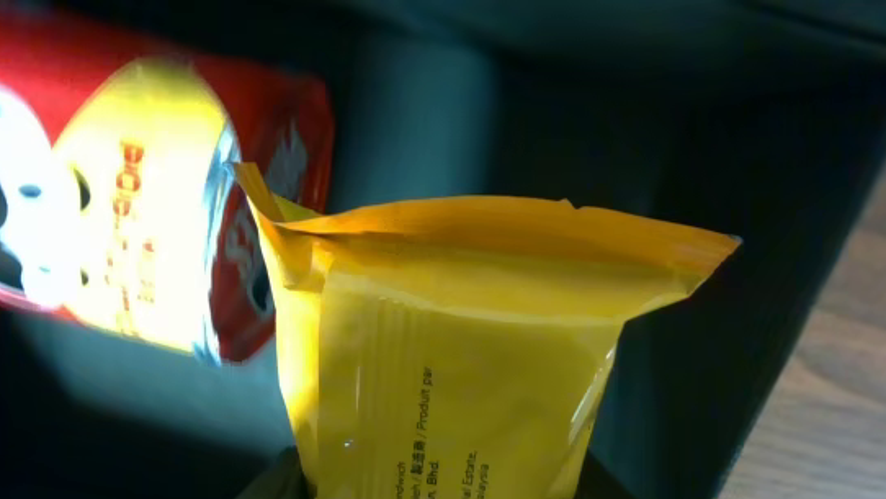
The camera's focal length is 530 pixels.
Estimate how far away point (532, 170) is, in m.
0.15
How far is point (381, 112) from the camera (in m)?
0.15
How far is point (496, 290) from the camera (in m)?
0.07
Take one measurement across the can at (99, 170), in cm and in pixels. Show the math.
True span: about 5.7 cm
Edge pixels: (61, 317), (135, 32)
Span in pixels = sqrt((135 - 61)^2 + (317 - 32)^2) = 294 px
